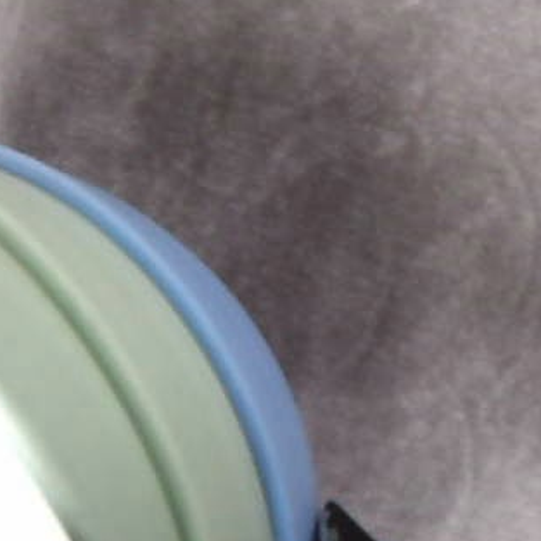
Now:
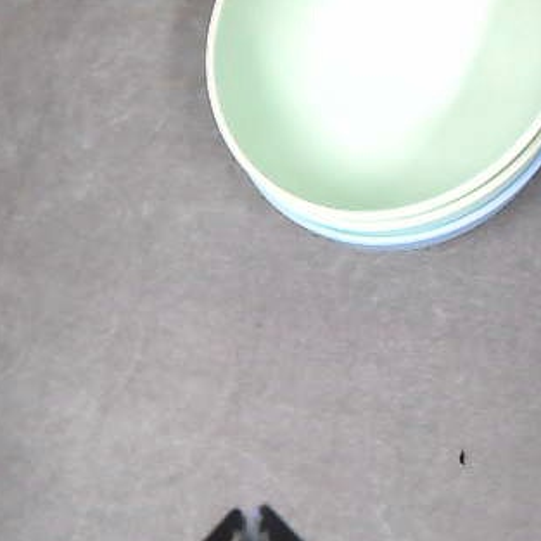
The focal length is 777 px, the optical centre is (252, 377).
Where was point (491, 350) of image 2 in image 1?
out of view
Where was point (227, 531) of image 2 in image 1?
on the gripper
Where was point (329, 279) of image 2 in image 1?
out of view
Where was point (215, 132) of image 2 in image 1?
out of view
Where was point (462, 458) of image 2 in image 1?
out of view
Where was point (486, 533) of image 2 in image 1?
out of view
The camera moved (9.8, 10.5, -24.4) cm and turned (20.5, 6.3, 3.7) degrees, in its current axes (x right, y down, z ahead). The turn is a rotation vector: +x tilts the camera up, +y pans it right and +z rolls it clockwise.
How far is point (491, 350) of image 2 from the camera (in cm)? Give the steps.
In image 1: out of view, so can't triangulate
Depth by eye ≈ 33.9 cm
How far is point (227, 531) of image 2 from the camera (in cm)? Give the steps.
In image 1: it moves with the camera, so can't triangulate
Depth by eye ≈ 11.9 cm
